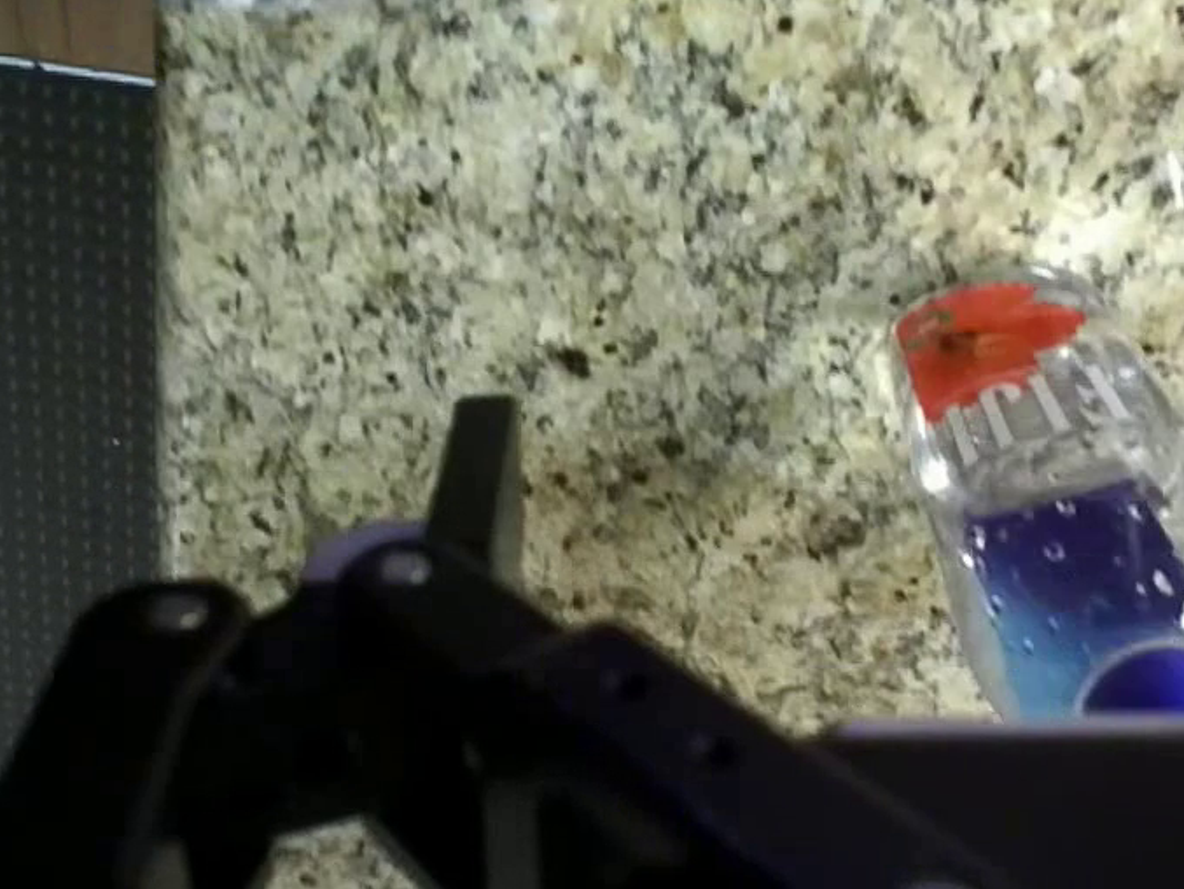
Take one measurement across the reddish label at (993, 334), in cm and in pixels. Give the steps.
True size ~ 4.3 cm
Endpoints: (908, 373), (1058, 306)
Apparent size = sqrt((1058 - 908)**2 + (373 - 306)**2) = 164 px
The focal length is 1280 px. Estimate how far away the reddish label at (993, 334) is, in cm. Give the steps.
Distance from the camera = focal length * true size / apparent size = 1280 * 4.3 / 164 = 33.6 cm
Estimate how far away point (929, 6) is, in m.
0.348
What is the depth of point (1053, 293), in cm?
35.4
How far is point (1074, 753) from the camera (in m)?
0.094
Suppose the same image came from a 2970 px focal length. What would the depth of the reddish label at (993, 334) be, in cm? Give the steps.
Distance from the camera = focal length * true size / apparent size = 2970 * 4.3 / 164 = 77.9 cm
